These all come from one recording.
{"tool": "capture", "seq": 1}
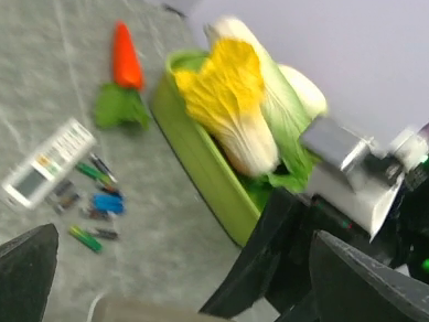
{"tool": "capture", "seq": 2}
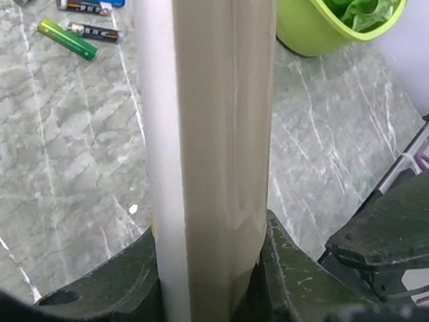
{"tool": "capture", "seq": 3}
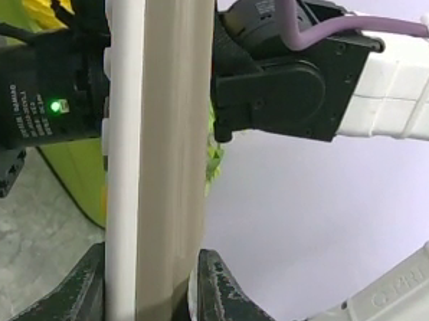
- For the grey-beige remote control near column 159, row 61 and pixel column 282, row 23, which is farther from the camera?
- In this photo, of the grey-beige remote control near column 159, row 61 and pixel column 282, row 23, the more distant one is pixel column 282, row 23.
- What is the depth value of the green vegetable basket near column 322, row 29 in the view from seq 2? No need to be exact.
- The green vegetable basket near column 322, row 29 in the view from seq 2 sits 46 cm from the camera.
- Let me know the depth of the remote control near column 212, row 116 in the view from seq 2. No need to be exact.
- The remote control near column 212, row 116 in the view from seq 2 has a depth from the camera of 7 cm.
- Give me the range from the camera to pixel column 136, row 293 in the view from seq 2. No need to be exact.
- Pixel column 136, row 293 in the view from seq 2 is at a depth of 8 cm.
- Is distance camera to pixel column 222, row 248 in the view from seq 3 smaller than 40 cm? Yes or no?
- no
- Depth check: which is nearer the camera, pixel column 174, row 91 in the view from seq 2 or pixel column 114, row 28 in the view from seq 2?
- Comparing pixel column 174, row 91 in the view from seq 2 and pixel column 114, row 28 in the view from seq 2, the smaller distance from the camera belongs to pixel column 174, row 91 in the view from seq 2.
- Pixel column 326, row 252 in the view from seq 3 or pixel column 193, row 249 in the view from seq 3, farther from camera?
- Given pixel column 326, row 252 in the view from seq 3 and pixel column 193, row 249 in the view from seq 3, the farther one from the lens is pixel column 326, row 252 in the view from seq 3.
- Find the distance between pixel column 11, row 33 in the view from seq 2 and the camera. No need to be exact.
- From the lens, pixel column 11, row 33 in the view from seq 2 is about 32 cm away.
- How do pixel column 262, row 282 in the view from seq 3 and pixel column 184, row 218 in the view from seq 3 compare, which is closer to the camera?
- Comparing pixel column 262, row 282 in the view from seq 3 and pixel column 184, row 218 in the view from seq 3, the smaller distance from the camera belongs to pixel column 184, row 218 in the view from seq 3.
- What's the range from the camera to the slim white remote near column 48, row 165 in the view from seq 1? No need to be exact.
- The distance between the lens and the slim white remote near column 48, row 165 in the view from seq 1 is 46 cm.
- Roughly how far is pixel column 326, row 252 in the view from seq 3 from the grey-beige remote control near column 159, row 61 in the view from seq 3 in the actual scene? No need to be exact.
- The distance separating pixel column 326, row 252 in the view from seq 3 and the grey-beige remote control near column 159, row 61 in the view from seq 3 is roughly 71 cm.
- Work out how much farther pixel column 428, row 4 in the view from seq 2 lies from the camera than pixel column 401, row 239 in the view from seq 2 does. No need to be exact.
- With pixel column 401, row 239 in the view from seq 2 set to zero depth, pixel column 428, row 4 in the view from seq 2 sits at 55 cm.
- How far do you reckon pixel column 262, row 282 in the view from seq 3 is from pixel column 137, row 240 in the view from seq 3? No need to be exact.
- The real-world distance between pixel column 262, row 282 in the view from seq 3 and pixel column 137, row 240 in the view from seq 3 is approximately 72 cm.
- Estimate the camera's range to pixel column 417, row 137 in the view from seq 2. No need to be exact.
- The z-distance from the camera to pixel column 417, row 137 in the view from seq 2 is 64 cm.
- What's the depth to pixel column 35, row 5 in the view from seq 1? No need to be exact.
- Pixel column 35, row 5 in the view from seq 1 is at a depth of 63 cm.
